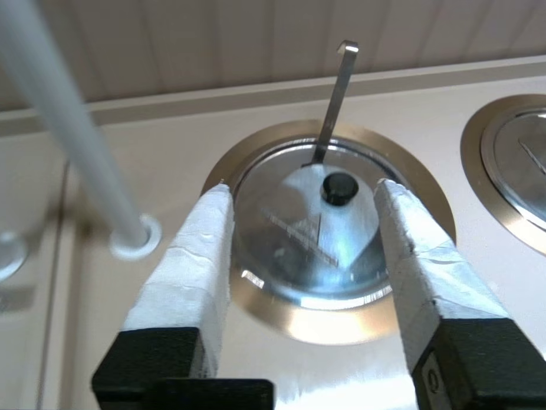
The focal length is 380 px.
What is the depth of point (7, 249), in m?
0.42
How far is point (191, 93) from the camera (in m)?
0.56
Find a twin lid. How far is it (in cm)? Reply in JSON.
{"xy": [541, 183], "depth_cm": 49.5}
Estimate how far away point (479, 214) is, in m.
0.48
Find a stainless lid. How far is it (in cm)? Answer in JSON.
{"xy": [305, 248], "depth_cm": 44.8}
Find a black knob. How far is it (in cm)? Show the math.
Pixel: (338, 188)
Opposite edges: (326, 201), (351, 176)
Size in the image = √((351 - 326)² + (201 - 176)²) = 35 px
Actual size ≈ 4.4 cm
Distance from the camera = focal length · actual size / size in the image = 380 · 4.4 / 35 = 47.8 cm
